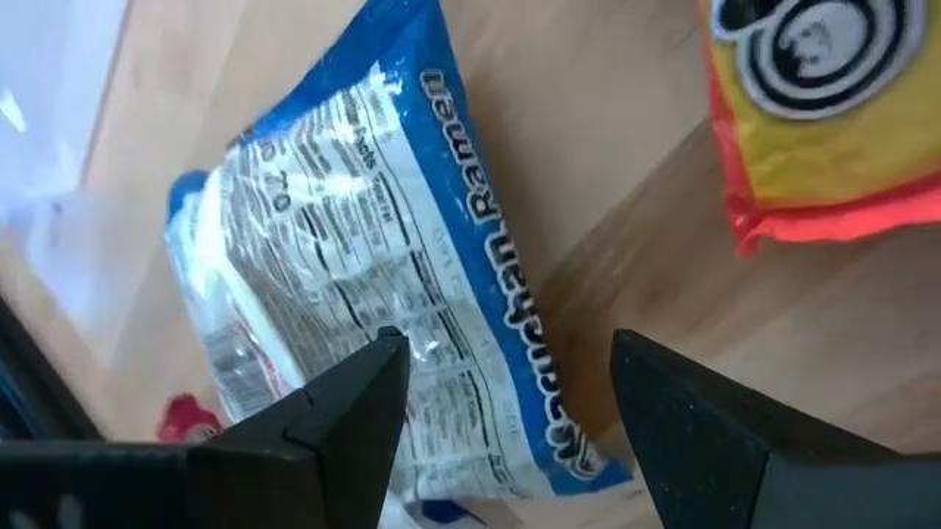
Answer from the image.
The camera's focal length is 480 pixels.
Input: I'd like to know the vertical offset, gripper frame, from my fingers' line to the blue-and-white Maruchan ramen packet at pixel x=369, y=279. Answer in inches.
Output: 0.4 in up relative to the gripper axis.
Input: fingers to the orange-yellow packet at pixel x=831, y=118 how far
Answer in inches.
Output: Distance is 2.9 in.
Input: How far should the hand move laterally to line up with the blue-and-white Maruchan ramen packet at pixel x=369, y=279? Answer in inches.
Output: 1.4 in to the left to line up with the blue-and-white Maruchan ramen packet at pixel x=369, y=279.
Input: How far should I advance the hand so its fingertips are level with the blue-and-white Maruchan ramen packet at pixel x=369, y=279? Answer in inches.
Output: 0.6 in in the pointing direction.
